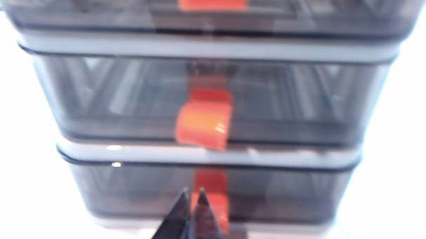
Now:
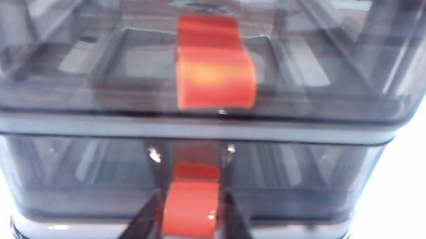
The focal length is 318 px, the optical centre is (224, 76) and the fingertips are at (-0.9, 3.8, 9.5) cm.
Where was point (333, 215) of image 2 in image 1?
[342, 141]
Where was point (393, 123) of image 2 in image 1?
[394, 38]
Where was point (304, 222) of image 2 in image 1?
[315, 149]
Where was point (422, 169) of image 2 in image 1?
out of view
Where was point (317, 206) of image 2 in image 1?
[328, 134]
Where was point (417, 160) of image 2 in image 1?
out of view
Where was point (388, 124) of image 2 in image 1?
[389, 39]
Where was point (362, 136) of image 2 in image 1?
[364, 53]
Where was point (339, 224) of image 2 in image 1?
[349, 151]
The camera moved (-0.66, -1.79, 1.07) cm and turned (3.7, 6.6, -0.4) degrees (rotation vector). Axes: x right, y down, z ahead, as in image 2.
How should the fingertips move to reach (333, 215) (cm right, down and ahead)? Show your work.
Same point in image 1: (342, 141)
Lens distortion: small
Without the rotation = (342, 141) rotated by (-3.7, -6.6, 0.4) degrees = (303, 161)
Shift in y = 161 - 215 = -54 px
Pixels from centre = 161 - 76 = 85 px
Depth = (focal length * move down - pixels from centre * move ahead) / shift = (318 * (-1.79) - 85 * 1.07) / (-54) = (-569.22 - 90.95) / (-54) = -660.17 / (-54) = 12.2 cm
Right of the camera = (x - centre x) * depth / focal length = (333 - 224) * 12.2 / 318 = 4.2 cm
Down from the camera = (y - centre y) * depth / focal length = (215 - 76) * 12.2 / 318 = 5.3 cm
Offset = (right, down, depth) - fingertips = (4.2, 5.3, 12.2) - (-0.9, 3.8, 9.5) = (5.1, 1.5, 2.7) cm
Between the fingers? no
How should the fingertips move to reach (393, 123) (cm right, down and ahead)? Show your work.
Same point in image 1: (394, 38)
Lens distortion: small
Without the rotation = (394, 38) rotated by (-3.7, -6.6, 0.4) degrees = (349, 61)
Shift in y = 61 - 123 = -62 px
Pixels from centre = 61 - 76 = -15 px
Depth = (focal length * move down - pixels from centre * move ahead) / shift = (318 * (-1.79) - (-15) * 1.07) / (-62) = (-569.22 - (-16.05)) / (-62) = -553.17 / (-62) = 8.9 cm
Right of the camera = (x - centre x) * depth / focal length = (393 - 224) * 8.9 / 318 = 4.7 cm
Down from the camera = (y - centre y) * depth / focal length = (123 - 76) * 8.9 / 318 = 1.3 cm
Offset = (right, down, depth) - fingertips = (4.7, 1.3, 8.9) - (-0.9, 3.8, 9.5) = (5.6, -2.5, -0.6) cm
Between the fingers? no
